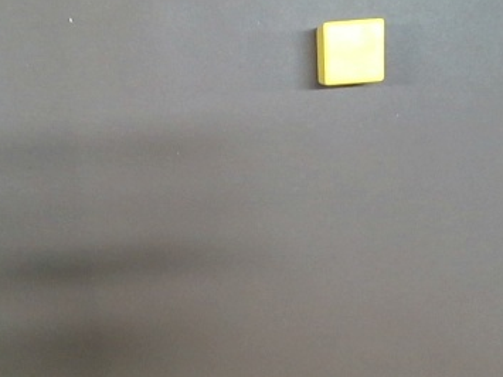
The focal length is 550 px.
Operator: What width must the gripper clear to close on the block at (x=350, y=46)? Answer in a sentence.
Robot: A grasp on the block at (x=350, y=46) requires a jaw opening of about 5.5 centimeters.
